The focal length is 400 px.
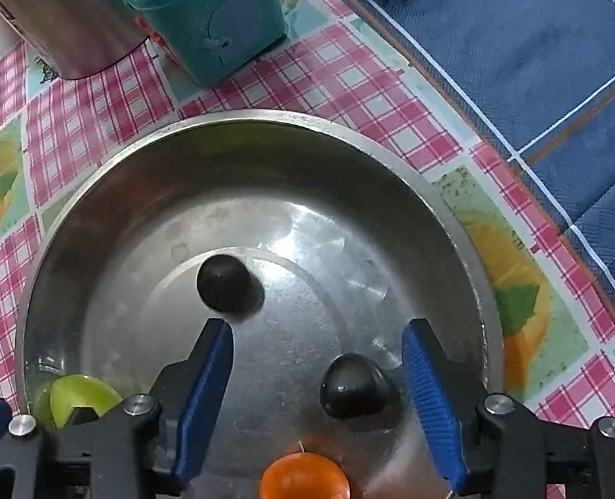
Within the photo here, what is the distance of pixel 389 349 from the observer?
0.175 meters

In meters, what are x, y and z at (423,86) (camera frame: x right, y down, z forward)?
(0.067, -0.093, 0.211)

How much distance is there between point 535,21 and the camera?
21.2 cm

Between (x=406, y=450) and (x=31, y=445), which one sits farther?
(x=406, y=450)

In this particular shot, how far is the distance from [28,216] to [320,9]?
254mm

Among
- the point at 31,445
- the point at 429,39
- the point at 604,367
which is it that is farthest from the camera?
the point at 429,39

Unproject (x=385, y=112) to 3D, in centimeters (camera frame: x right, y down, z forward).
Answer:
(4.3, -7.5, 21.0)

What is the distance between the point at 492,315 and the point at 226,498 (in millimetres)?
150

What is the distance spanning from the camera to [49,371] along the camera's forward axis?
181 millimetres

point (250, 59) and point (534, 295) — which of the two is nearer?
point (534, 295)

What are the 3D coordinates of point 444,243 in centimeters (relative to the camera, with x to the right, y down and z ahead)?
(5.5, -0.2, 15.6)

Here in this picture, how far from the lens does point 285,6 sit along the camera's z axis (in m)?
0.249

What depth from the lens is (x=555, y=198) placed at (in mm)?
180

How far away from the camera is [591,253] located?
168 mm

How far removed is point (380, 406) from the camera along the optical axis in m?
0.154

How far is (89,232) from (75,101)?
136mm

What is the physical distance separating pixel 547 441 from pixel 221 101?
0.777 feet

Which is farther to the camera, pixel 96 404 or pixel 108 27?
pixel 108 27

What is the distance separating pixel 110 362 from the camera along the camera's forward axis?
19.7 centimetres

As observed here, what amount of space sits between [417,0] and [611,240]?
199 mm

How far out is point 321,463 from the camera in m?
0.147

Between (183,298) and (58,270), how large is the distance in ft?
0.245

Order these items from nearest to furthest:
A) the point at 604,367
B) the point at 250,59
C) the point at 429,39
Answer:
the point at 604,367 < the point at 429,39 < the point at 250,59
